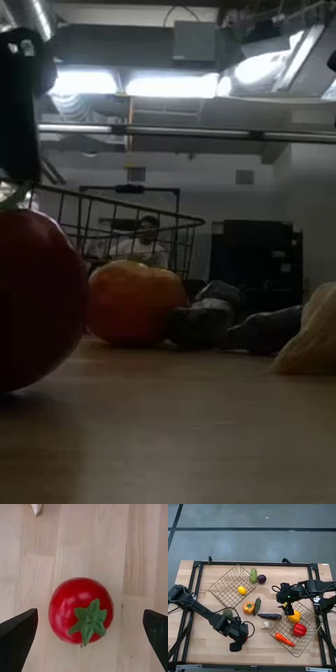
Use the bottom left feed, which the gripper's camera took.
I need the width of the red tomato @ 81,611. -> 6.4 cm
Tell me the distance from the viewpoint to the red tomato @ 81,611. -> 13.4 cm
